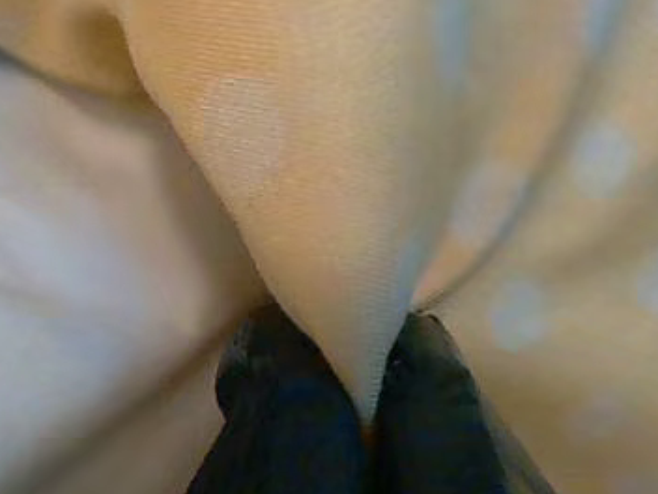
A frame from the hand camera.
### Estimate depth: the spot at pixel (x=343, y=171). Use millimetres.
65

### What's the as-the-crow-flies distance from the dotted yellow cloth seen at (x=429, y=81) to the spot at pixel (x=285, y=68)? Use millimetres.
14

### What depth would a depth sensor at the camera report for the spot at pixel (x=505, y=474)? Use millimetres.
63

